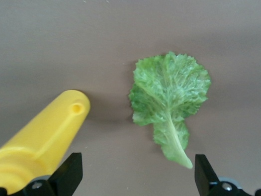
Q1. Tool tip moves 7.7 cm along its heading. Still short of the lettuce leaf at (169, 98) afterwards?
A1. Yes.

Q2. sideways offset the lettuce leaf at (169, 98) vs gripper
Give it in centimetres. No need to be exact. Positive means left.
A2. -4

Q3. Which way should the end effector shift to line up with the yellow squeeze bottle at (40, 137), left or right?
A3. left

